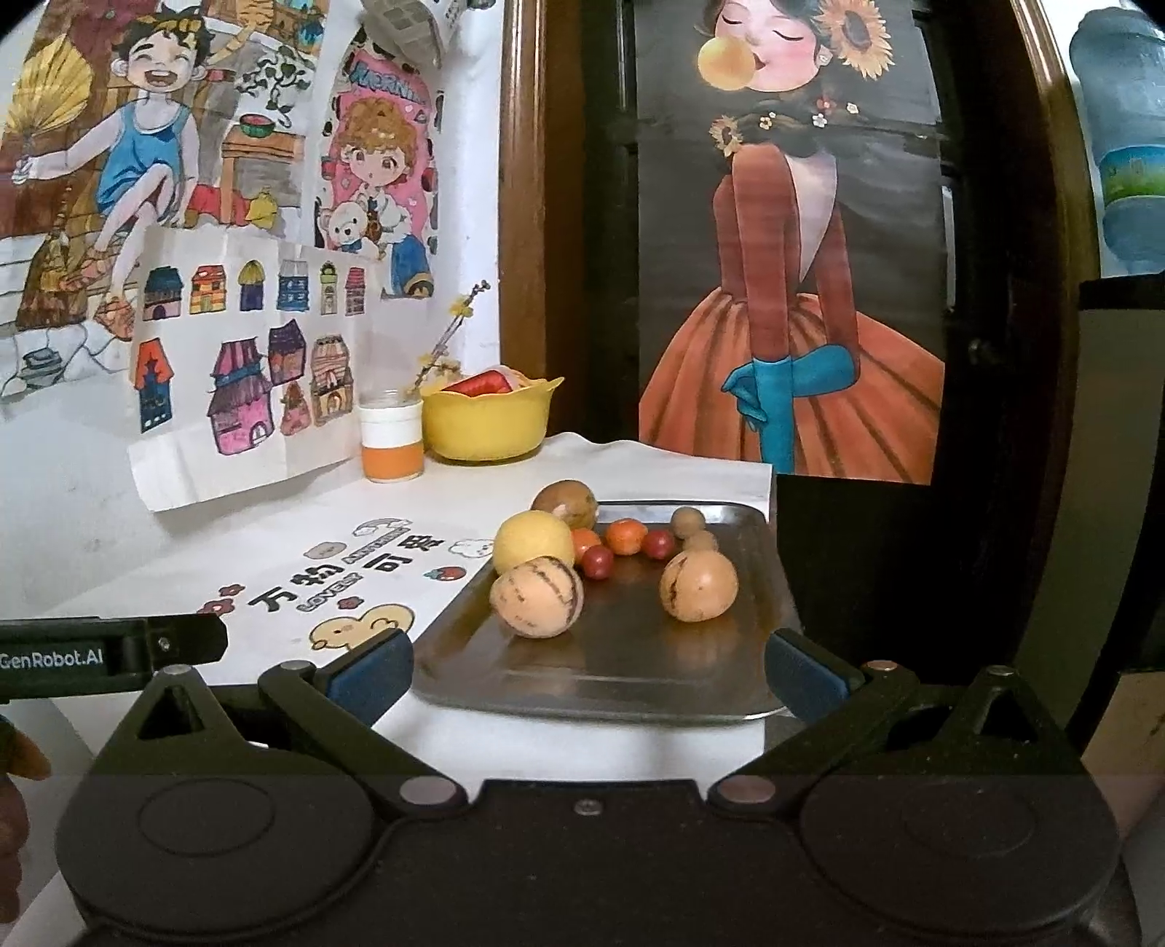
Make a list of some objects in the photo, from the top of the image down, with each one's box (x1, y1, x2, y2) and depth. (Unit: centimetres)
1. woman poster: [640, 0, 943, 483], 94.0 cm
2. yellow round fruit: [698, 36, 757, 91], 77.9 cm
3. yellow plastic basket: [422, 377, 564, 462], 67.3 cm
4. orange and white jar: [358, 390, 424, 483], 61.3 cm
5. brown round fruit: [531, 480, 598, 530], 42.8 cm
6. metal tray: [413, 501, 799, 724], 28.5 cm
7. brown round fruit: [671, 507, 706, 540], 43.9 cm
8. yellow round fruit: [492, 510, 574, 575], 35.0 cm
9. brown round fruit: [605, 519, 648, 556], 41.4 cm
10. small orange fruit: [572, 529, 602, 563], 40.2 cm
11. brown round fruit: [641, 530, 676, 561], 40.4 cm
12. brown round fruit: [683, 530, 719, 551], 38.4 cm
13. brown round fruit: [580, 545, 615, 581], 37.8 cm
14. brown round fruit: [660, 550, 739, 623], 30.7 cm
15. brown round fruit: [490, 557, 584, 639], 29.0 cm

